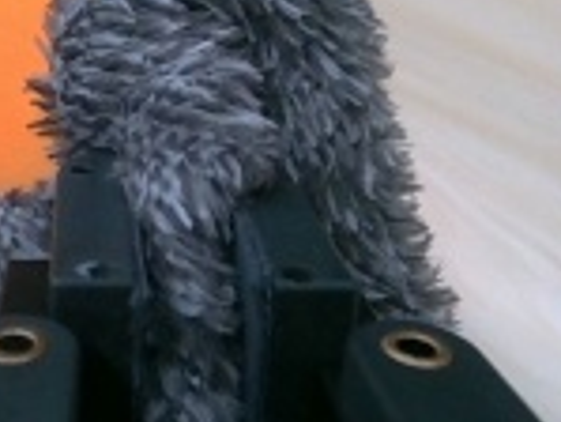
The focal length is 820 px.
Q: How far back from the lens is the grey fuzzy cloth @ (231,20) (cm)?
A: 9.5 centimeters
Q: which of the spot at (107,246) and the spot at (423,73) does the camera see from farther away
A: the spot at (423,73)
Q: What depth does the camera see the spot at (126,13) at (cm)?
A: 9.1 centimeters
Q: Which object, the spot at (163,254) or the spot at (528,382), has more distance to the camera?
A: the spot at (528,382)
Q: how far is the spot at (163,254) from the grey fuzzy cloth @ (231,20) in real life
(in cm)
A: 2.9 centimeters
